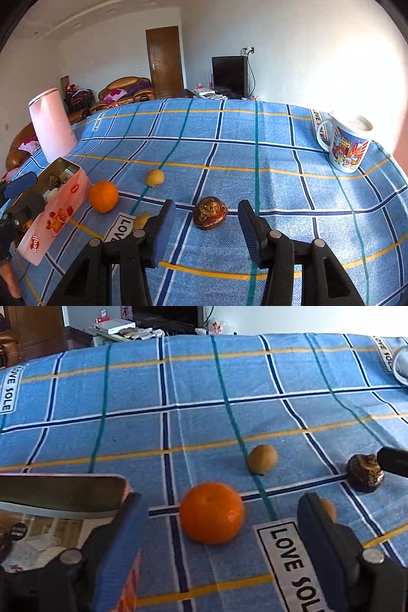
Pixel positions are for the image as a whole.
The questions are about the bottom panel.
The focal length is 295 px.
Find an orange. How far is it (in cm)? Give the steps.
Location: (212, 513)
Edges: (179, 513), (244, 513)
Size in the image = 244 - 179 = 65 px
Real size ~ 4.6 cm
Distance from the camera = focal length * real size / size in the image = 295 * 4.6 / 65 = 20.9 cm
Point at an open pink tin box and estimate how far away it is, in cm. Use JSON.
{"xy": [4, 556], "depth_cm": 16.3}
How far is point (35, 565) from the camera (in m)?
0.170
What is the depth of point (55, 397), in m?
0.349
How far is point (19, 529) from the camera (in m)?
0.194
